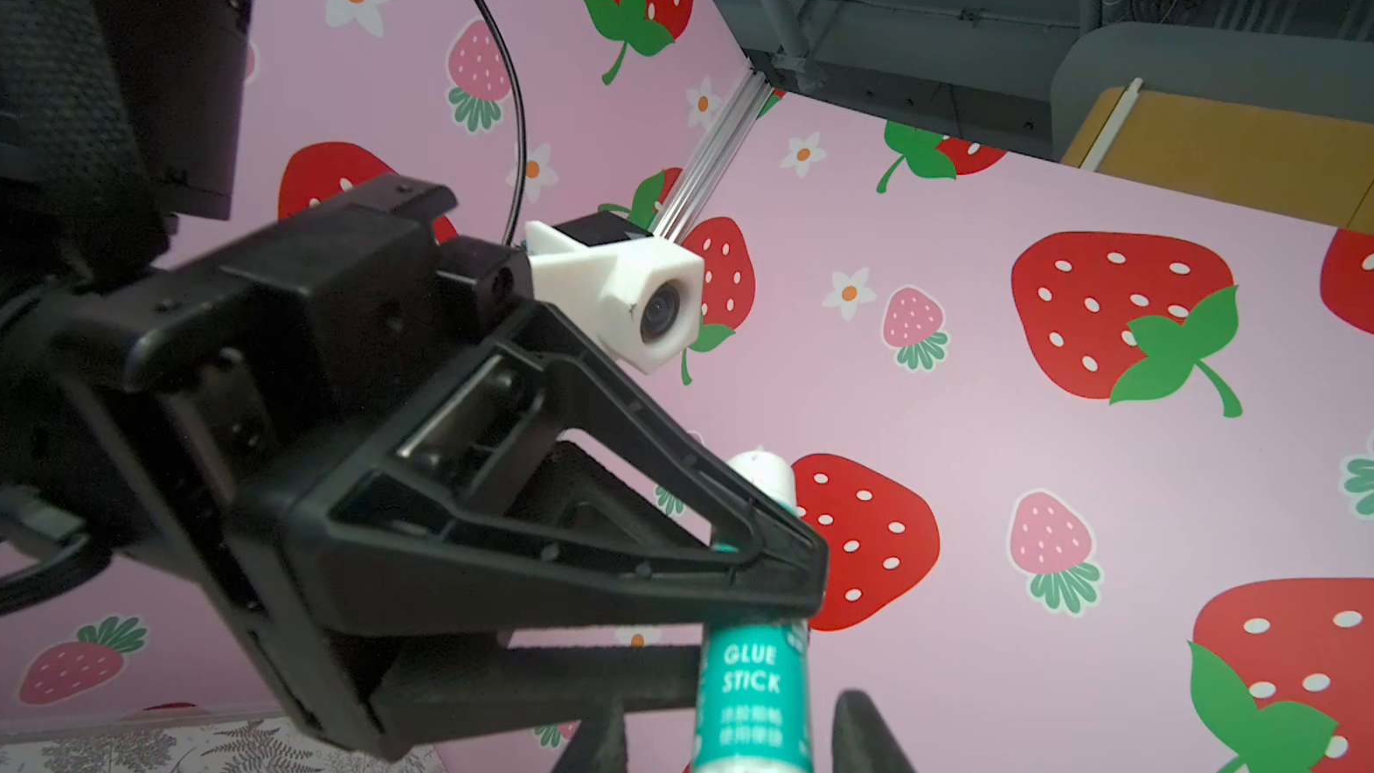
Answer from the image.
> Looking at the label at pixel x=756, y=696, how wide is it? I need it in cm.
1.9
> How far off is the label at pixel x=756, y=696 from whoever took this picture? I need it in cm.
9.6
